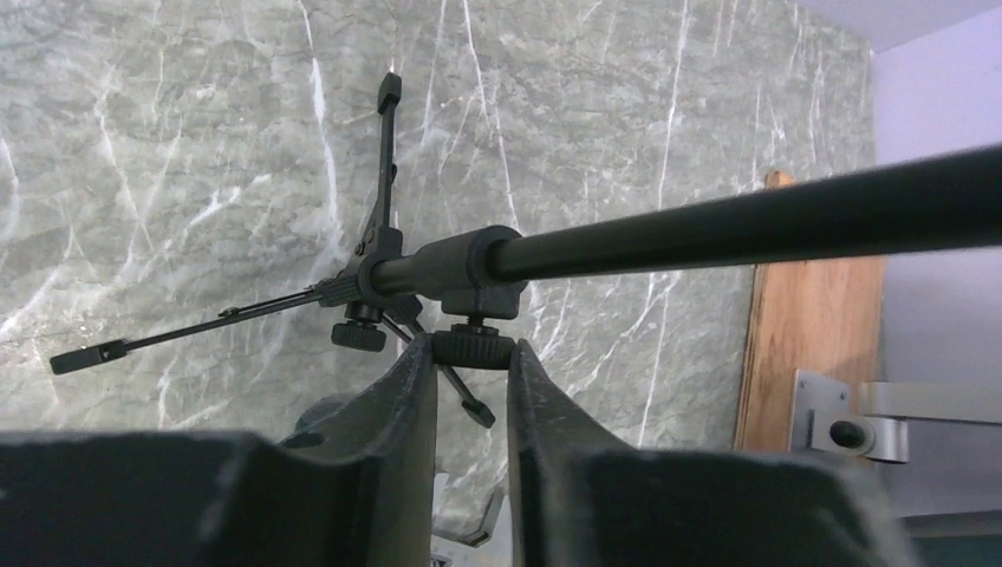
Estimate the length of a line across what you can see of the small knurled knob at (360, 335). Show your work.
Physical span ≈ 2.1 cm
Opposite edges: (333, 331), (385, 340)
Span in the image = √((385 - 333)² + (340 - 331)²) = 53 px
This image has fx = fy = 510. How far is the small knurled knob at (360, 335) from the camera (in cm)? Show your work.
Distance from the camera = focal length · physical span / span in the image = 510 · 2.1 / 53 = 20.2 cm
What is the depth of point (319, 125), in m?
0.258
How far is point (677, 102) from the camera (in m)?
0.409
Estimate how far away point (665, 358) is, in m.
0.389
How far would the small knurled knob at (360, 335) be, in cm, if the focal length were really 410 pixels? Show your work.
Distance from the camera = focal length · physical span / span in the image = 410 · 2.1 / 53 = 16.2 cm
